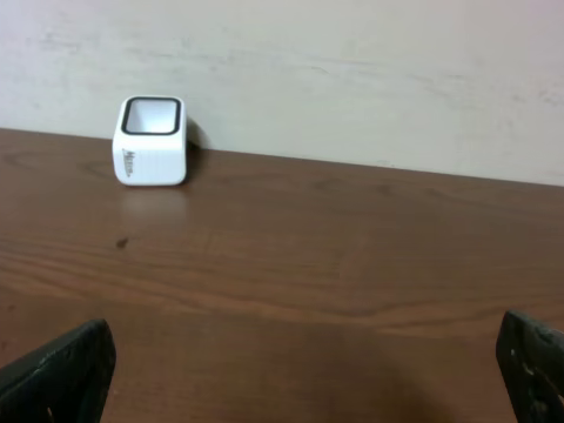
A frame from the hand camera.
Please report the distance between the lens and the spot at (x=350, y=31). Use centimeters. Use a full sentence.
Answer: The camera depth at the spot at (x=350, y=31) is 50.1 cm.
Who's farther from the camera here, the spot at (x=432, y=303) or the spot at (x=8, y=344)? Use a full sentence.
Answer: As for the spot at (x=432, y=303) and the spot at (x=8, y=344), the farther away is the spot at (x=432, y=303).
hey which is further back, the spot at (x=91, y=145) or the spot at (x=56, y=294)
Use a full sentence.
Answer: Of the spot at (x=91, y=145) and the spot at (x=56, y=294), the camera is farther from the spot at (x=91, y=145).
